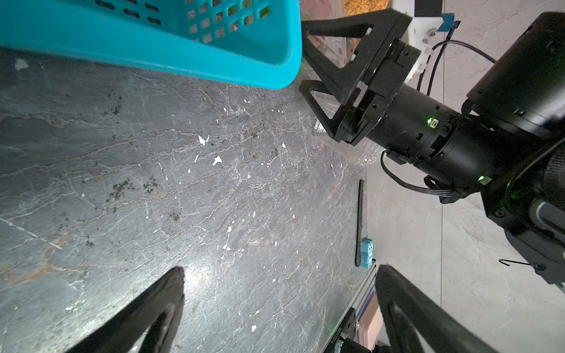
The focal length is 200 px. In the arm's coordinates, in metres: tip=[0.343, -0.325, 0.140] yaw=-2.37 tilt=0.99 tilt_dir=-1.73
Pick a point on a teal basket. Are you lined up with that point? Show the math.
Teal basket: pixel (112, 38)
Where the gripper would land if lowered vertically: (173, 237)
Gap right in the picture ≈ -0.063 m
Gap up in the picture ≈ 0.086 m
Picture right, in the arm's axes = (cos(yaw), sin(yaw)) = (cos(-2.37), sin(-2.37)) = (-0.717, -0.697)
Picture up, in the arm's axes = (-sin(yaw), cos(yaw)) = (0.697, -0.717)
Move = gap right × picture right + gap up × picture up = -0.063 × (-0.717, -0.697) + 0.086 × (0.697, -0.717) = (0.105, -0.018) m
Target = tip + move = (0.343, -0.325) + (0.105, -0.018) = (0.448, -0.343) m
Distance to move = √(0.105² + (-0.018)²) = 0.107 m
Lined up (within 0.02 m)? 0.107 ≥ 0.02, so no
